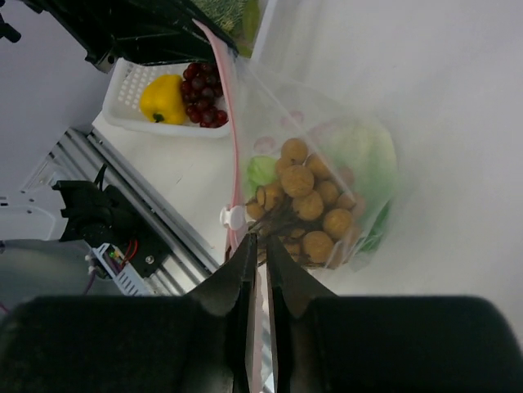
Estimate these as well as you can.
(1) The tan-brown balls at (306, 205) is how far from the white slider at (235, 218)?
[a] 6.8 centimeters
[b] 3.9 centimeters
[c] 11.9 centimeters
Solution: a
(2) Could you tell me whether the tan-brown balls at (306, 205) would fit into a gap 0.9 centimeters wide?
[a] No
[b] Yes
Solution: a
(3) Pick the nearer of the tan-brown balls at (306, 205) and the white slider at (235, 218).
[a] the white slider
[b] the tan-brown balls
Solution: a
